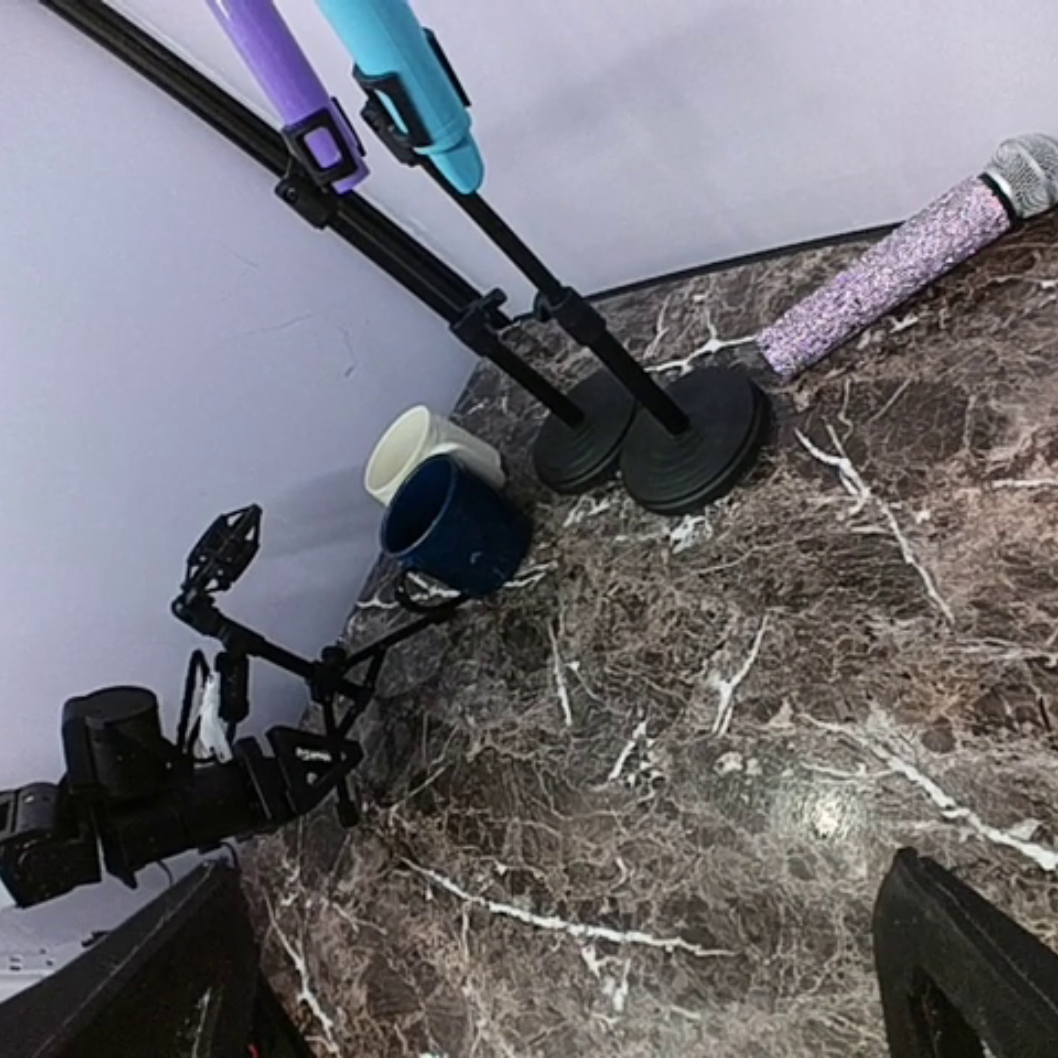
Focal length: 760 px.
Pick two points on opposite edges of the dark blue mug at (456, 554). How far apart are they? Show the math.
Real size ≈ 11.3 cm
Endpoints: (393, 496), (495, 590)
Apparent size = √((495 - 393)² + (590 - 496)²) = 139 px
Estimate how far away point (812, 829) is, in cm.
31.8
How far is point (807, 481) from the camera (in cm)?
42.4
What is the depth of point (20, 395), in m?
0.58
